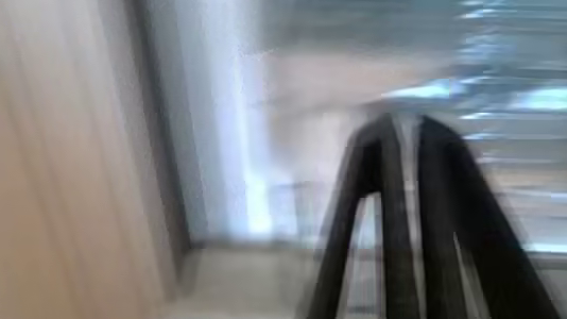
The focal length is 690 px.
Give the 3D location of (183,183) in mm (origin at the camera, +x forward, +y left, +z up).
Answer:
(423, 60, -14)

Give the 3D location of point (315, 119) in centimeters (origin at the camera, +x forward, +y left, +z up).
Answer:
(40.2, -1.9, 2.3)

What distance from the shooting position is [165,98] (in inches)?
15.44

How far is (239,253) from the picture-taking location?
436 millimetres

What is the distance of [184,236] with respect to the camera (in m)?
0.44

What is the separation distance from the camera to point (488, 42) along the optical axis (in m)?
0.40

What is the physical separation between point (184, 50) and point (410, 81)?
0.13m

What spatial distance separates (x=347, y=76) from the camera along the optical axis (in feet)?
1.30

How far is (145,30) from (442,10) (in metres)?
0.16

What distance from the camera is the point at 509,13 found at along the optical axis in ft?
1.27

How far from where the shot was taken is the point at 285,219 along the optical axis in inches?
16.78

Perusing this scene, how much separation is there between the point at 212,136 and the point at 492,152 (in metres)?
0.17

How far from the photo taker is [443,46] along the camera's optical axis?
39.6 centimetres

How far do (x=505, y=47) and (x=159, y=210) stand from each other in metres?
0.23

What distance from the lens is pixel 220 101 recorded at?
0.39 meters

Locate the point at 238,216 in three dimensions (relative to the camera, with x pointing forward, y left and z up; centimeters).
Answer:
(42.8, 2.7, -3.5)
